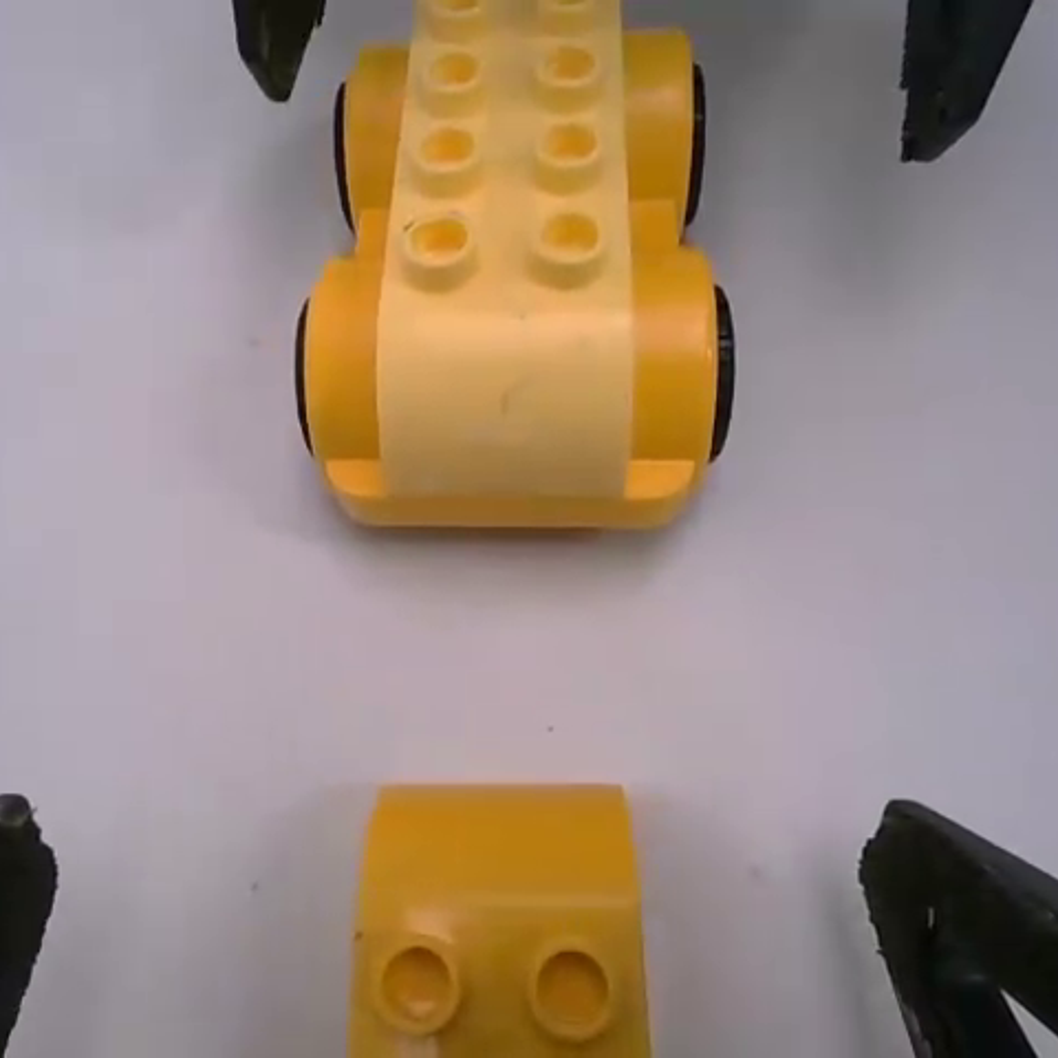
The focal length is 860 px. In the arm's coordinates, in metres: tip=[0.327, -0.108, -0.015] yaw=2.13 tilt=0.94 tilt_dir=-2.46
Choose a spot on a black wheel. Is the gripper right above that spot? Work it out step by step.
Black wheel: at (721, 298)
Where the gripper would land: (457, 853)
Offset right in the picture ≈ 0.039 m
Offset up in the picture ≈ 0.071 m
Picture right, in the arm's axes = (cos(yaw), sin(yaw)) = (cos(2.13), sin(2.13)) = (-0.531, 0.848)
Picture up, in the arm's axes = (-sin(yaw), cos(yaw)) = (-0.848, -0.531)
Move = offset right × picture right + offset up × picture up = 0.039 × (-0.531, 0.848) + 0.071 × (-0.848, -0.531) = (-0.081, -0.005) m
New position = tip + move = (0.327, -0.108) + (-0.081, -0.005) = (0.246, -0.113) m
Length of the move = √((-0.081)² + (-0.005)²) = 0.081 m
Lined up (within 0.02 m)? 0.081 ≥ 0.02, so no
